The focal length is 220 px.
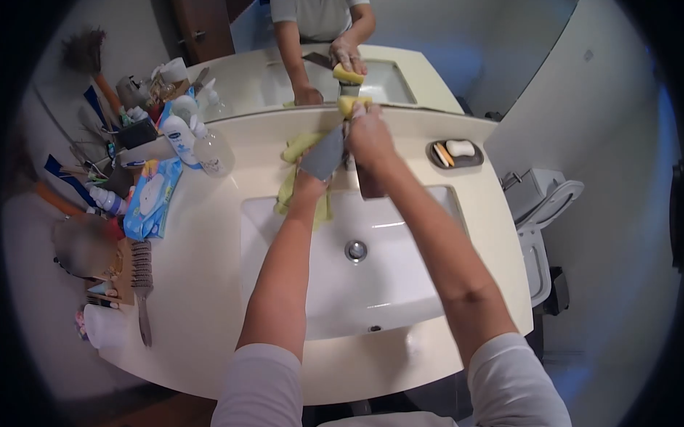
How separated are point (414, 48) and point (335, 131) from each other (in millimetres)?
2122

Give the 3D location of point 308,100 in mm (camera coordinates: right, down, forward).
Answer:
(-90, -297, 533)

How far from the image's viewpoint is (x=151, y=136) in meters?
0.382

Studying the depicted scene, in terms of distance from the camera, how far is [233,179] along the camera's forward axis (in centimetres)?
49.7

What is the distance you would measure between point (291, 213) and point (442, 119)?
44.5 centimetres

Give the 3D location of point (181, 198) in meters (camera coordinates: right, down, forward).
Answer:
(-0.399, -0.037, 0.451)

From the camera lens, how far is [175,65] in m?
0.590

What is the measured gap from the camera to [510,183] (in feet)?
2.735

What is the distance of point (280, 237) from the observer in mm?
336

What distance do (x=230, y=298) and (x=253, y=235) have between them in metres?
0.155

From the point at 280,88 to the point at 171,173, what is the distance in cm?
59.3

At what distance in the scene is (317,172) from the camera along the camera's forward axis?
341 mm

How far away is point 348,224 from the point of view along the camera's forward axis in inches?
23.63

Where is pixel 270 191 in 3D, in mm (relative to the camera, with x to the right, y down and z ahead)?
(-164, -51, 495)

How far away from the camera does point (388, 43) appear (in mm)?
1833

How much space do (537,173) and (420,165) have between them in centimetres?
78.6

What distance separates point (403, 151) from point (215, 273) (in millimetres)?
527

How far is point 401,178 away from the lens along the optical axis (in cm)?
27.9
